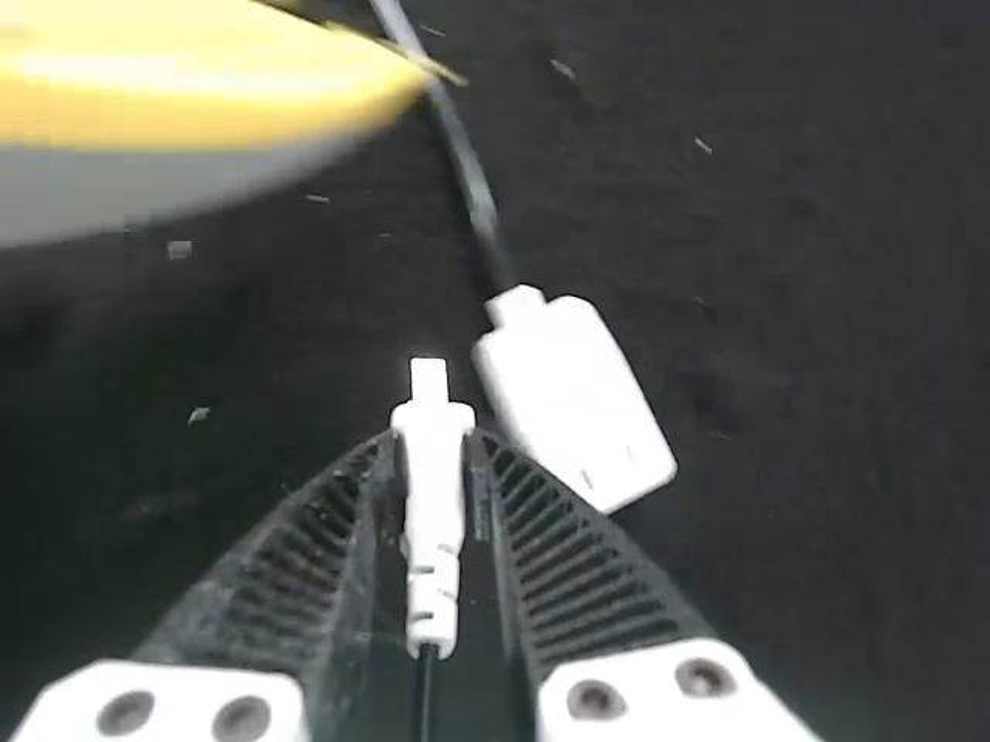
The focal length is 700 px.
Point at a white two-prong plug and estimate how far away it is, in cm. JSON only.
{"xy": [429, 518], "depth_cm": 11.6}
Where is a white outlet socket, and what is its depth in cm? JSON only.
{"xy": [573, 399], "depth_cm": 16.0}
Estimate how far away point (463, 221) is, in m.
0.180
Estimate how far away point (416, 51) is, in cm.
18.3
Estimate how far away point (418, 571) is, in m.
0.115
